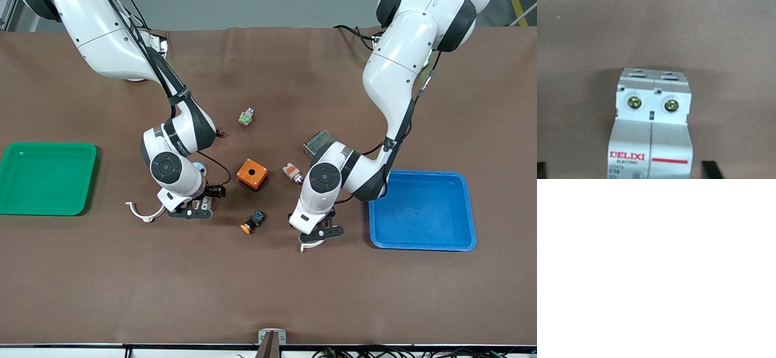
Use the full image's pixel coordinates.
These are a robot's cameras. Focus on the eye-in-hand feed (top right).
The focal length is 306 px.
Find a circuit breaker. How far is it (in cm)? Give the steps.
Location: (650, 161)
Edges: (607, 152), (692, 160)
Span in the image = sqrt((692 - 607)^2 + (160 - 152)^2) = 85 px
Real span ≈ 3.6 cm
Depth = focal length * real span / span in the image = 306 * 3.6 / 85 = 13.0 cm
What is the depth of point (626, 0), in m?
0.172
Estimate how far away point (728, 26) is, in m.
0.174
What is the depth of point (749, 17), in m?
0.172
